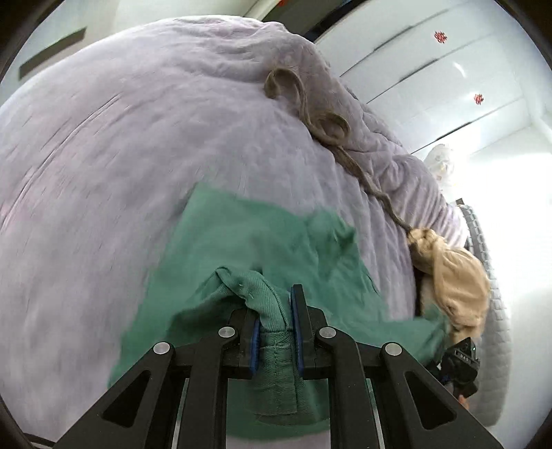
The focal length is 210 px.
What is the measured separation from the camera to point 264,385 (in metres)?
0.071

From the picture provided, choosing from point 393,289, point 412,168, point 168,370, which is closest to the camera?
point 168,370

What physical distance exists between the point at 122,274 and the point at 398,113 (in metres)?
2.381

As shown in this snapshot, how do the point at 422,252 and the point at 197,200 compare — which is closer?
the point at 197,200

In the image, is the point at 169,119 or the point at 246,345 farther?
the point at 169,119

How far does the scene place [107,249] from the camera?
0.181 meters

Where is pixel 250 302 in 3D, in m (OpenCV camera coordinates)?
(-0.011, 0.035, 0.091)

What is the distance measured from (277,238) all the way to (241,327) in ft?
0.758

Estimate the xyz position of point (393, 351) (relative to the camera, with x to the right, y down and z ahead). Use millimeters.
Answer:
(43, 45, 58)

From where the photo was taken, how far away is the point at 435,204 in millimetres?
787

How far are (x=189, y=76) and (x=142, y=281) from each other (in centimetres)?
37.3

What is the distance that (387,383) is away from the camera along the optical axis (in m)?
0.047

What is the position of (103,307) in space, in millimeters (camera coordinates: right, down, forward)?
(-182, 85, 158)

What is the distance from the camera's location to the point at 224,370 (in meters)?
0.059

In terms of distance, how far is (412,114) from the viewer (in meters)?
1.649

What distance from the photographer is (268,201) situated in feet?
1.099

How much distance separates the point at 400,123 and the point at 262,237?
2.262m

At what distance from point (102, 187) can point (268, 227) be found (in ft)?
0.765

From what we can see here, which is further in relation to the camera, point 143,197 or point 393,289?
point 393,289

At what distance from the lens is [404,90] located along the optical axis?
1.481 m

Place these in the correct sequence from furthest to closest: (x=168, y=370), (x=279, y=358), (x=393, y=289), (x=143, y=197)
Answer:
(x=393, y=289), (x=143, y=197), (x=279, y=358), (x=168, y=370)

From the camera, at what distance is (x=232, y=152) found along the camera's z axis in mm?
321

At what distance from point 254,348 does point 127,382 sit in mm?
48
